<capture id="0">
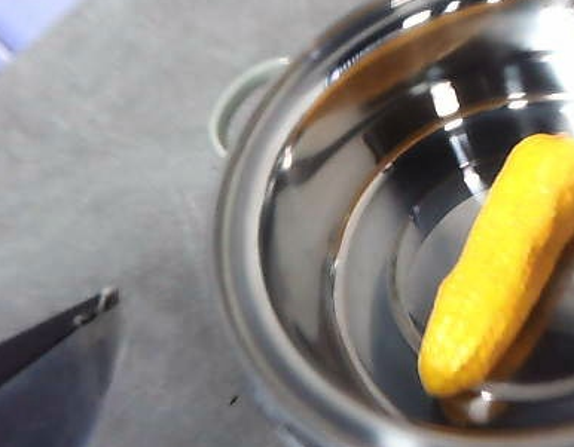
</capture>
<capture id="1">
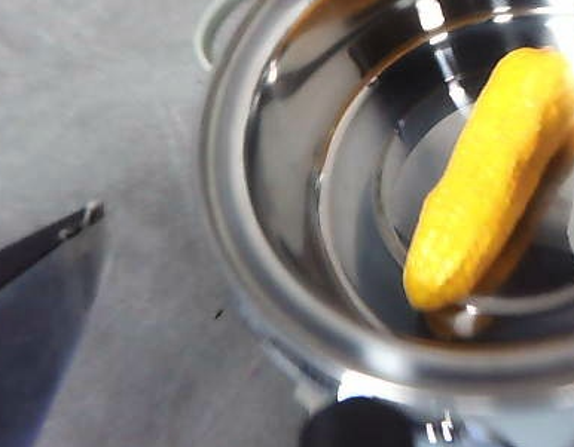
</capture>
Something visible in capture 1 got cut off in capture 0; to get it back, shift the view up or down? down
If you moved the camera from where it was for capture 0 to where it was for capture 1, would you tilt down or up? down
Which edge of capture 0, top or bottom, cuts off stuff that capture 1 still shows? bottom
